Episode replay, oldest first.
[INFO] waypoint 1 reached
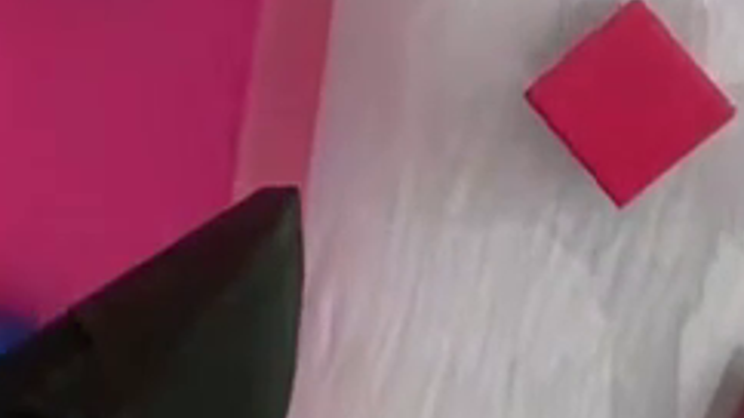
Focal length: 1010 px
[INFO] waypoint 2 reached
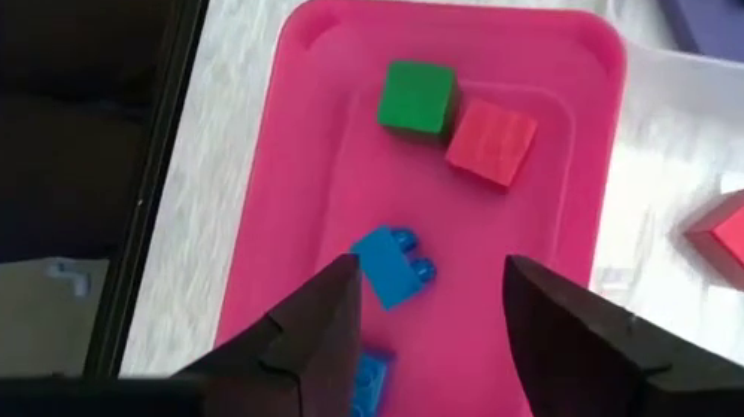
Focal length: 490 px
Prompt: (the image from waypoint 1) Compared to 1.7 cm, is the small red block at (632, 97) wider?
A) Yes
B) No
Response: A

